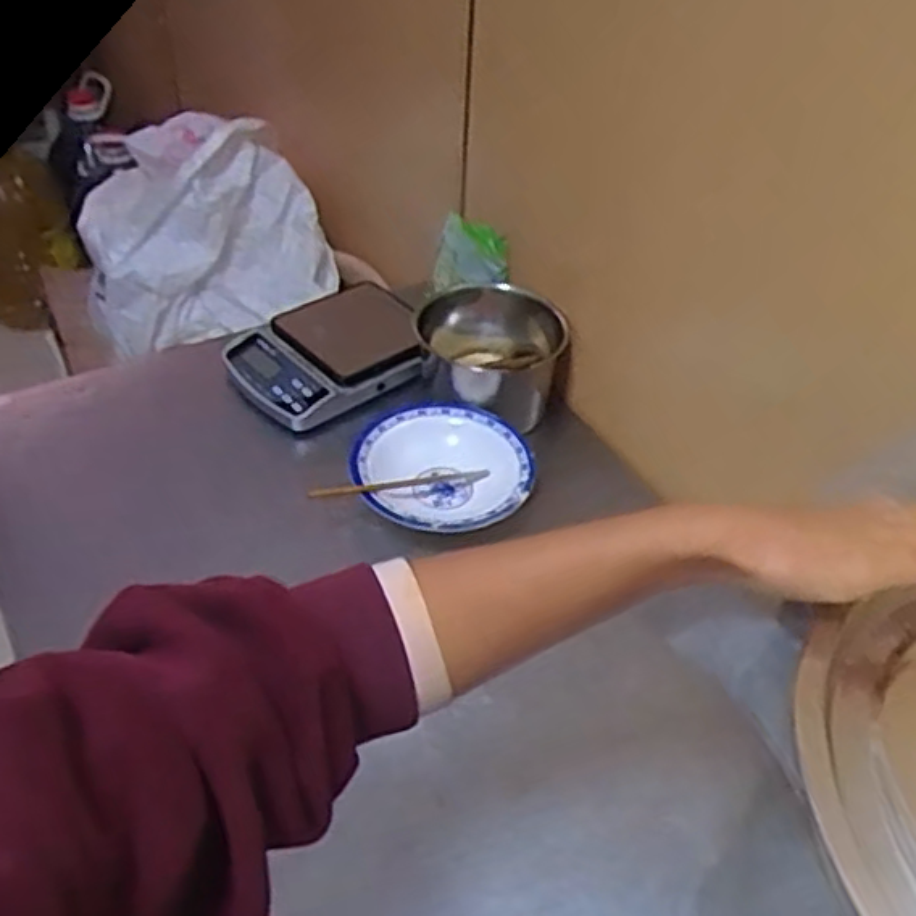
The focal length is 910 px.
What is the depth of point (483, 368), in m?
0.951
